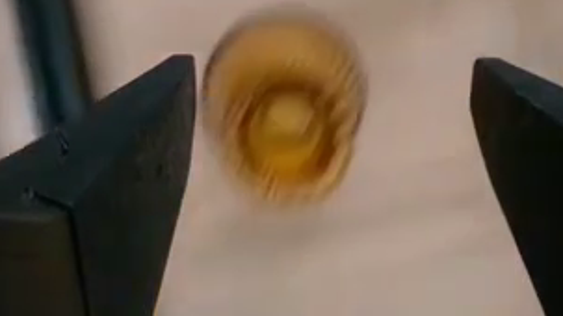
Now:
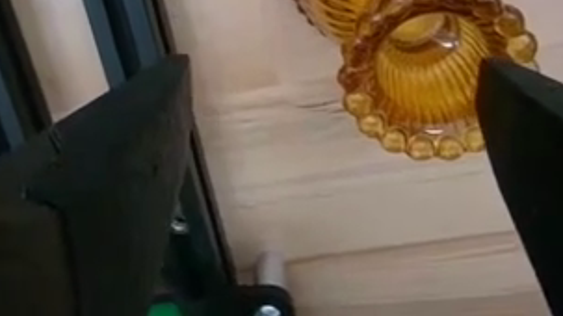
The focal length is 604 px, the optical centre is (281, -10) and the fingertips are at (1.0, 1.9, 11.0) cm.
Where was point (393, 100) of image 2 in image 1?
[273, 168]
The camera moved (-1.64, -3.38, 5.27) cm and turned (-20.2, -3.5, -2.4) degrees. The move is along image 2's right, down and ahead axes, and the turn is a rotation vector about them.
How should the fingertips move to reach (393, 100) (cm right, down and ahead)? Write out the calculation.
Same point in image 1: (273, 168)
Lens distortion: small
Without the rotation = (273, 168) rotated by (20.2, 3.5, 2.4) degrees = (307, -50)
Disparity in y = -50 - 100 = -150 px
Pixels from centre = -50 - (-10) = -40 px
Depth = (focal length * move down - pixels from centre * move ahead) / disparity = (604 * (-3.38) - (-40) * 5.27) / (-150) = (-2041.52 - (-210.8)) / (-150) = -1830.72 / (-150) = 12.2 cm
Right of the camera = (x - centre x) * depth / focal length = (393 - 281) * 12.2 / 604 = 2.3 cm
Down from the camera = (y - centre y) * depth / focal length = (100 - (-10)) * 12.2 / 604 = 2.2 cm
From the fingertips = (right, down, depth) - fingertips = (2.3, 2.2, 12.2) - (1.0, 1.9, 11.0) = (1.3, 0.3, 1.2) cm
Would closing now pinch that exact spot? maybe
